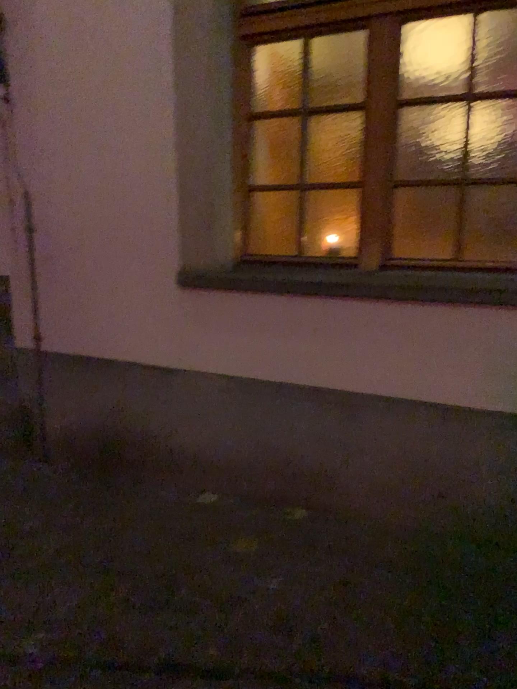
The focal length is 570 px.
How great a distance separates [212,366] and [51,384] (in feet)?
3.50

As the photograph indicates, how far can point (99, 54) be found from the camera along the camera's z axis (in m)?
2.69

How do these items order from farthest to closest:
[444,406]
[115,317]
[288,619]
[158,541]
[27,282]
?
1. [27,282]
2. [115,317]
3. [158,541]
4. [444,406]
5. [288,619]

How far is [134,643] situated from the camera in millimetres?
1774

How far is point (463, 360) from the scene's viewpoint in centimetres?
218

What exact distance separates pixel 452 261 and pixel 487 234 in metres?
0.17

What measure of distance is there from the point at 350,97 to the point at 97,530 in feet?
7.13

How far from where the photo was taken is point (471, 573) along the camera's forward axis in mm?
2070

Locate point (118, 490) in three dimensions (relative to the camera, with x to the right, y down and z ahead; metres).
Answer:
(-0.70, 0.77, 2.88)

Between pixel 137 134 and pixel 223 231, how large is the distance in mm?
618

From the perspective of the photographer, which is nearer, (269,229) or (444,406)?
(444,406)

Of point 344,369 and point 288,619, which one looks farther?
point 344,369

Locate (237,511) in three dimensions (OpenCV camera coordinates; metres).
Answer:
(-0.09, 0.79, 2.59)

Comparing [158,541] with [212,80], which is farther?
[212,80]

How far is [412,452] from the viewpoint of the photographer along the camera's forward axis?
232 cm

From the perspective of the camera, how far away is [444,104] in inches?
90.6

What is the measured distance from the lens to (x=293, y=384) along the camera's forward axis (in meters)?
2.53

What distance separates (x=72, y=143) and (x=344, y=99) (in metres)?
1.37

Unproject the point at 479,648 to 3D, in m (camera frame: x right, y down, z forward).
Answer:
(0.66, 0.93, 1.70)

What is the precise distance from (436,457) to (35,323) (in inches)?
87.8

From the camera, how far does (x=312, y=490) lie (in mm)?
2557

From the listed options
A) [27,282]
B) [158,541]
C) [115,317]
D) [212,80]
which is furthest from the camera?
[27,282]

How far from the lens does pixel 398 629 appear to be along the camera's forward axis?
1783mm
